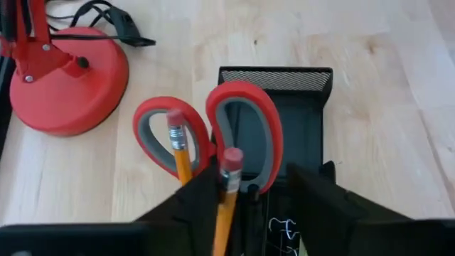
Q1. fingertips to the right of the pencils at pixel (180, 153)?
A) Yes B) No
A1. A

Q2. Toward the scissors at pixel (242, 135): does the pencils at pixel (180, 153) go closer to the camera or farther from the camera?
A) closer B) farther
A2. B

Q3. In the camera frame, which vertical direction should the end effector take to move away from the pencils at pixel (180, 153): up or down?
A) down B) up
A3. A

